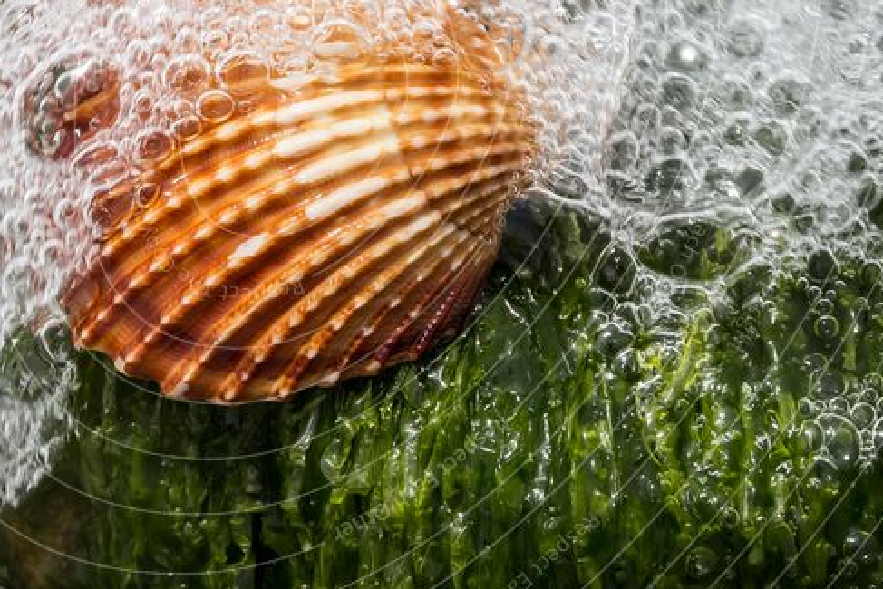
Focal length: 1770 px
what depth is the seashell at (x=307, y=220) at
roughly 14.9 centimetres
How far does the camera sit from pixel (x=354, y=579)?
roughly 15.4 centimetres
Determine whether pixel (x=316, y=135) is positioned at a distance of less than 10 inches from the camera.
yes
